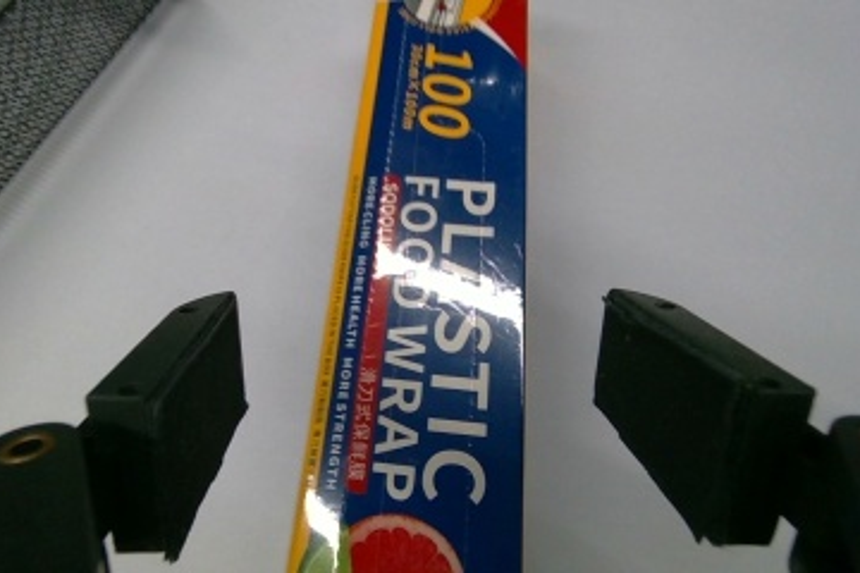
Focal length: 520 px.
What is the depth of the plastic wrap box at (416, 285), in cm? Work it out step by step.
Physical span ≈ 5.0 cm
Endpoints: (334, 285), (525, 287)
Apparent span = √((525 - 334)² + (287 - 285)²) = 191 px
Depth = focal length · physical span / apparent span = 520 · 5.0 / 191 = 13.6 cm
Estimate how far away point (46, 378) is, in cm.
19.8
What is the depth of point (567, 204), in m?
0.205
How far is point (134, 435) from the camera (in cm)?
6.4
